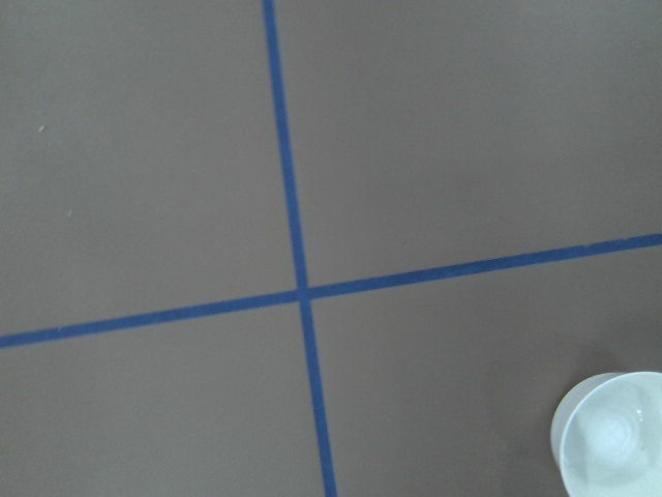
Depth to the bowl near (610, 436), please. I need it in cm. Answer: 39.0 centimetres.
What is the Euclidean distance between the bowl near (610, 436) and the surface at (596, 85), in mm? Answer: 290 millimetres.
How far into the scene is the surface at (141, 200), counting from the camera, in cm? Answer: 40.5 centimetres.
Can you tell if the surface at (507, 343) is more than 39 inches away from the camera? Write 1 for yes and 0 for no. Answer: 0
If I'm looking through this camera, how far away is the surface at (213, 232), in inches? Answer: 15.9 inches.
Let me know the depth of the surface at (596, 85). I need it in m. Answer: 0.403 metres.
